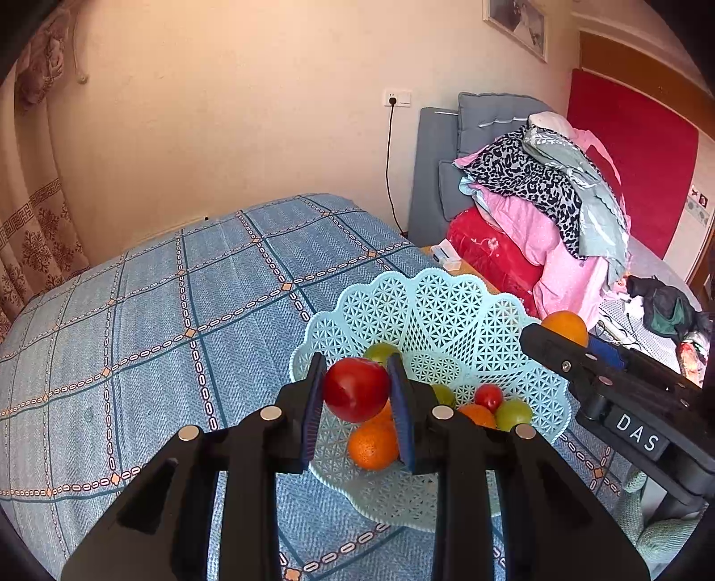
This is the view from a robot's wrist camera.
### How far does the camera sit from the red apple at [356, 389]? Measure in inches. Roughly is fine. Reply in plain English.
Close to 4 inches.

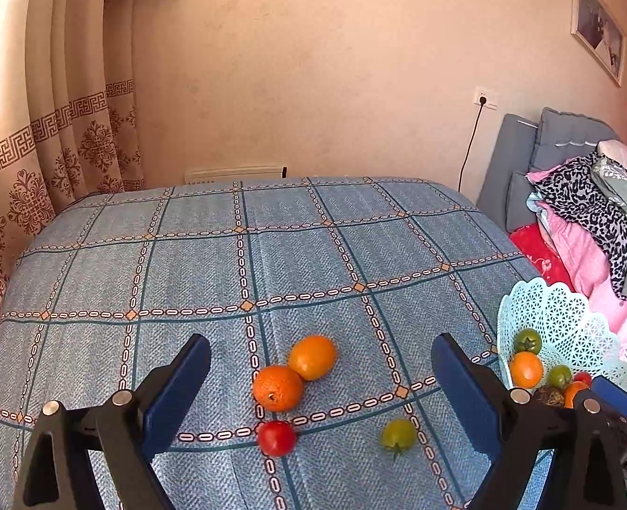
### How far does the camera sit from the red tomato at [276, 438]? Measure in inches. Roughly is fine. Reply in plain English.
Close to 7 inches.

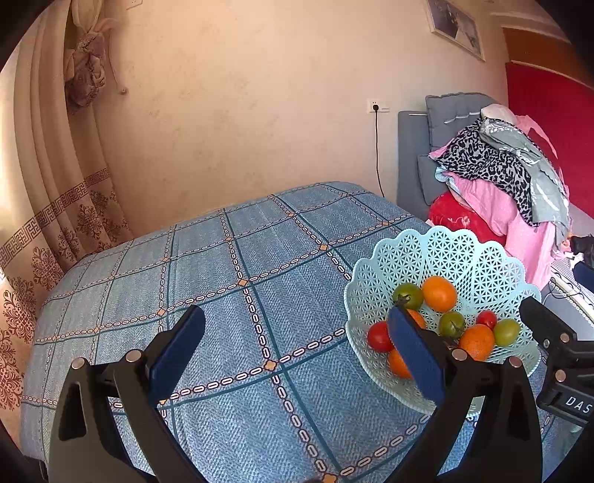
### How far does the camera sit from the blue checked tablecloth at [260, 278]? Measure in inches. Roughly is fine. Reply in plain English.
Close to 12 inches.

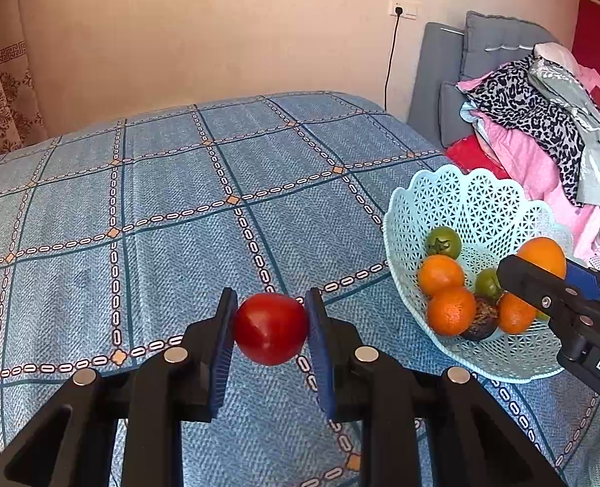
### How far does the camera sit from the surface at [384, 303]? Measure in inches. Roughly is fine. Reply in plain English.
Close to 9 inches.

